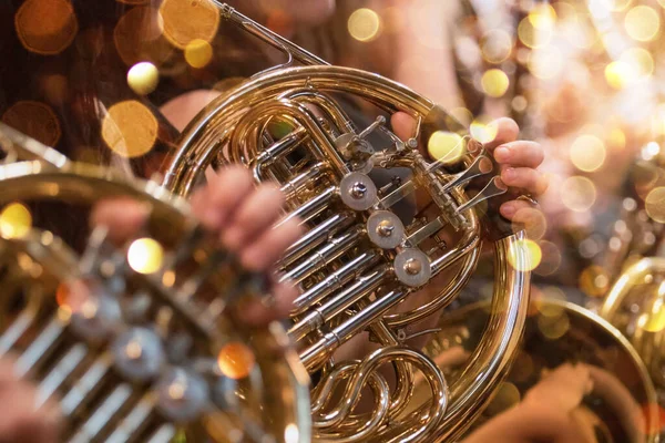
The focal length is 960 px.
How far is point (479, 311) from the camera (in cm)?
104.3
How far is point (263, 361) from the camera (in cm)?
62.9
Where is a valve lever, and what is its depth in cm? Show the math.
Position in the image: (486, 194)
Edge pixels: (457, 212), (504, 183)
Apparent size = √((504 - 457)² + (212 - 183)²) = 55 px
True size ≈ 4.8 cm
Depth = focal length · true size / apparent size = 960 · 4.8 / 55 = 83.8 cm
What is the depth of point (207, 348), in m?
0.602
